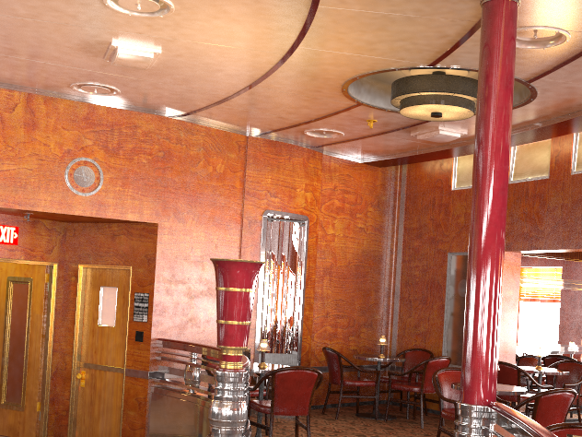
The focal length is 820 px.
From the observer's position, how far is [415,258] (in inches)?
424

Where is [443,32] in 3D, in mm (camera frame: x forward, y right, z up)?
(5520, 1016, 1230)

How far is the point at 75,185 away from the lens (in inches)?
318

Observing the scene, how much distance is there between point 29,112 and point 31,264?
1.78 meters

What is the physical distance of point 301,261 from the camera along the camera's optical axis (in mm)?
9791

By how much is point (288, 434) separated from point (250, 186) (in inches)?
112

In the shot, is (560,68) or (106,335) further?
(106,335)

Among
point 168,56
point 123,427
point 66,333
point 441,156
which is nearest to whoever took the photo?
point 168,56

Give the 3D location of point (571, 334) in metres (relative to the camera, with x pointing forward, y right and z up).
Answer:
(10.11, 3.53, -1.45)

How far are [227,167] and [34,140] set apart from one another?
213 cm

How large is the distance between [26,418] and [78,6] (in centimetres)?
529

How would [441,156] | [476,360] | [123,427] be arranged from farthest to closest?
[441,156], [123,427], [476,360]

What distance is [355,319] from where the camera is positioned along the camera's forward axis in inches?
415

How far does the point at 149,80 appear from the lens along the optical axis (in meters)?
7.33

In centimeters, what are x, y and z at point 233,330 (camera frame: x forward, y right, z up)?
(559, -40, -77)

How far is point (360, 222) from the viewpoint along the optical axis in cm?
1063

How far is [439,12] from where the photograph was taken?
5.15 meters

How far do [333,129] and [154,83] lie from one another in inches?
88.7

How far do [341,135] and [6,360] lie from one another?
457cm

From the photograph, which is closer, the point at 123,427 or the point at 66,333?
the point at 123,427

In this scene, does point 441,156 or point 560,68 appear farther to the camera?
point 441,156

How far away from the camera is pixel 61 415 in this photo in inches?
353

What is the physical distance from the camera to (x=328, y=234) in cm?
1021
